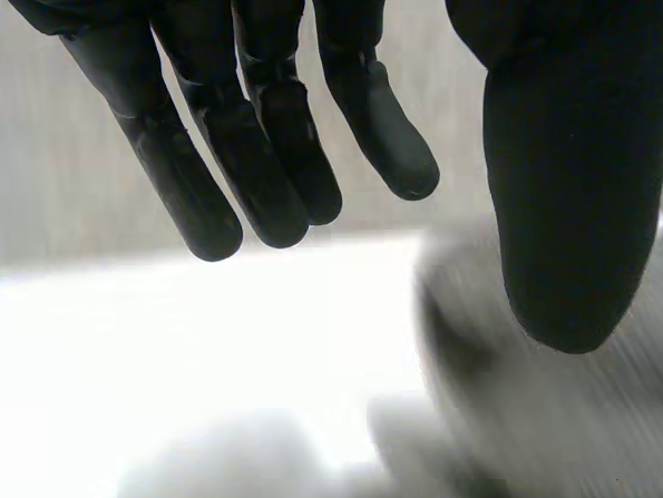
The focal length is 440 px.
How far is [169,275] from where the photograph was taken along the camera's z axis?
36.2cm

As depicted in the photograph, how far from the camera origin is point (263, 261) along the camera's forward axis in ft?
1.273

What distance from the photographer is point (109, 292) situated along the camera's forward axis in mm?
337

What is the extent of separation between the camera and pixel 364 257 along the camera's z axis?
1.298 feet

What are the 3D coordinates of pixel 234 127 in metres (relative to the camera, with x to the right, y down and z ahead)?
(-0.028, -0.035, 0.124)

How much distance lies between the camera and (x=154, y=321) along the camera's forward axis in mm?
299

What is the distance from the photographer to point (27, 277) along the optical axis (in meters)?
0.359

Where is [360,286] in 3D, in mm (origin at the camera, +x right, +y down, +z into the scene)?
(23, 30, 348)

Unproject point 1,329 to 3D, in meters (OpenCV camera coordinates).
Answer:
(-0.220, 0.054, 0.289)

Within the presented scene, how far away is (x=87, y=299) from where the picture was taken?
328 mm

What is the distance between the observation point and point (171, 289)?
34.2 centimetres

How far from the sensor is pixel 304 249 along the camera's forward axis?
41.1 cm
